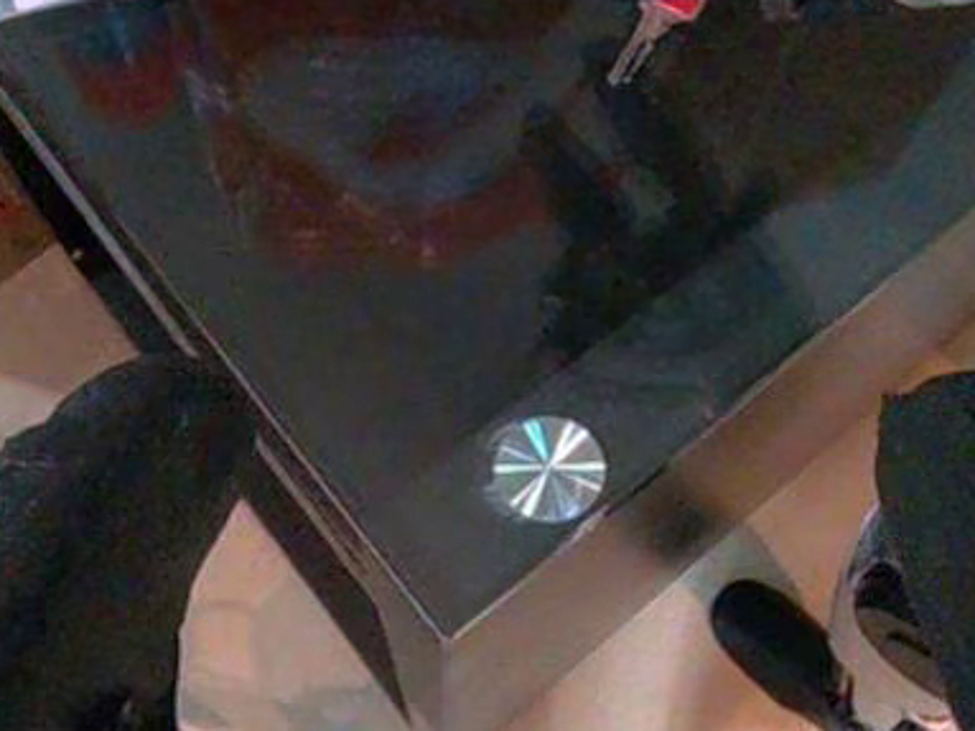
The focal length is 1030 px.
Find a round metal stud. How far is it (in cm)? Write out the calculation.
Pixel: (546, 469)
Edges: (491, 462), (604, 478)
Apparent size = √((604 − 491)² + (478 − 462)²) = 114 px
Actual size ≈ 3.0 cm
Distance = focal length × actual size ÷ apparent size = 1030 × 3.0 ÷ 114 = 27.1 cm
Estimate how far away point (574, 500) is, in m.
0.267
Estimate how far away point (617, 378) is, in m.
0.287
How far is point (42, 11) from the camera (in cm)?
34.0
